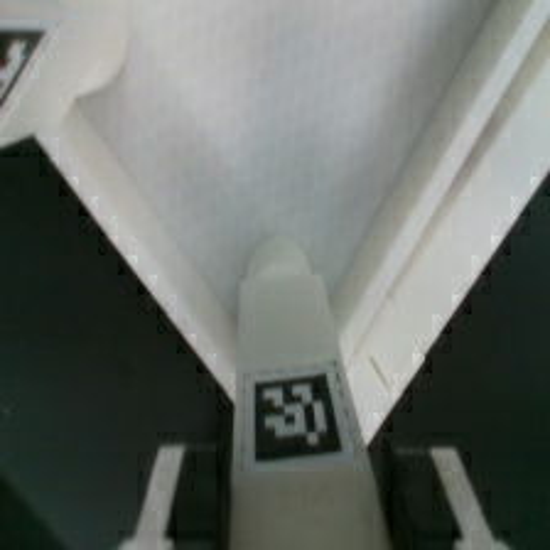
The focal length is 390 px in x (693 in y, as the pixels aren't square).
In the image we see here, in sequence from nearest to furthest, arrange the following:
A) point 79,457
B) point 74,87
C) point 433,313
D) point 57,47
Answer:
1. point 57,47
2. point 74,87
3. point 433,313
4. point 79,457

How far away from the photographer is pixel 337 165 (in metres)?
0.170

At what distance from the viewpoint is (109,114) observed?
0.162 m

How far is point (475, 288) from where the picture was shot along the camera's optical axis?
18.4cm

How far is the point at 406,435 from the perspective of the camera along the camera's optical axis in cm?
19.6

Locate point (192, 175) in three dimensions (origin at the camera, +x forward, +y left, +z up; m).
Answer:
(0.168, 0.037, 0.023)

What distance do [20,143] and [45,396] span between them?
0.068 m

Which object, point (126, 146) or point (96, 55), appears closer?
point (96, 55)

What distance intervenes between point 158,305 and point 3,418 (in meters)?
0.083

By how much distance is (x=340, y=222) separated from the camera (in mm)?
174

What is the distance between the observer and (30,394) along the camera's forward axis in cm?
18.6

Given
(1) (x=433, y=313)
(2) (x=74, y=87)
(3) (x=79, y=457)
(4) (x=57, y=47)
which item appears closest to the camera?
(4) (x=57, y=47)

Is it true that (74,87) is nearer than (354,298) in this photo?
Yes

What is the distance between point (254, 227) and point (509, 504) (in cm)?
16.0

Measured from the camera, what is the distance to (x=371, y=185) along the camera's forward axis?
0.172 m

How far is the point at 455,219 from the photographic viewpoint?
148 millimetres

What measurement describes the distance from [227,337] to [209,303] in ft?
0.040

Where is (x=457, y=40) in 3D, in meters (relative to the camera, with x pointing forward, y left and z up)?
(0.162, -0.074, 0.054)

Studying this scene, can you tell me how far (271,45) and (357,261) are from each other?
0.210 feet

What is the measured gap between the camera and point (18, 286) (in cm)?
17.6

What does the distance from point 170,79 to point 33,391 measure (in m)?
0.109

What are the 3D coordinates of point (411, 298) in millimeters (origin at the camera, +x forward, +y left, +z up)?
(153, -52, -6)

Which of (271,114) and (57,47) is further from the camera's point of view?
(271,114)
